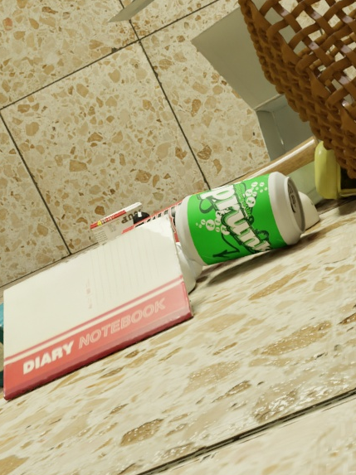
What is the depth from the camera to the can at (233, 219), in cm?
90.4
